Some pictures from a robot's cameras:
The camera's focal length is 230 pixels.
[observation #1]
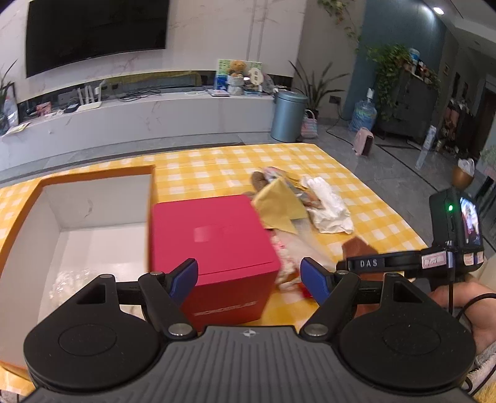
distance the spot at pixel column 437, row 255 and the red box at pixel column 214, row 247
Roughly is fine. 0.2 m
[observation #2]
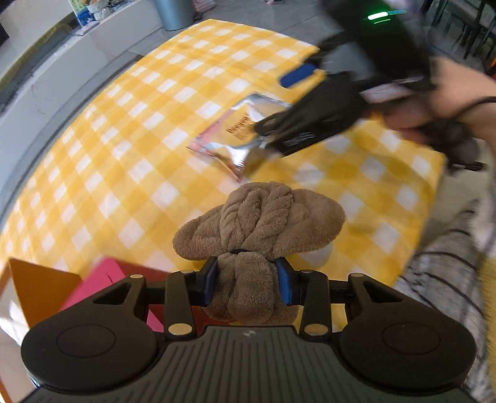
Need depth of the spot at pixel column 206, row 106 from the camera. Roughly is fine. 0.3 m
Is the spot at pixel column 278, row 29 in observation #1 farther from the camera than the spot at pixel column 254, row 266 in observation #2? Yep
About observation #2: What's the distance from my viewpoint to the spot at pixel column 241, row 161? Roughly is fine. 0.2 m
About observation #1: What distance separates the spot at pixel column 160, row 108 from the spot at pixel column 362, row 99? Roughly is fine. 2.2 m
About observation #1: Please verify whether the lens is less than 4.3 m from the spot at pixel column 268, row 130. Yep
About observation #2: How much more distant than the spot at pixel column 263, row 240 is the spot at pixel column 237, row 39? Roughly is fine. 0.2 m
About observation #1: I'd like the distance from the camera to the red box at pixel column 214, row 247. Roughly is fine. 0.2 m
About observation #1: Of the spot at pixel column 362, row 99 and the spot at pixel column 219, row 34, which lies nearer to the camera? The spot at pixel column 219, row 34
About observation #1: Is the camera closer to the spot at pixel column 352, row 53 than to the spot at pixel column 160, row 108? Nope
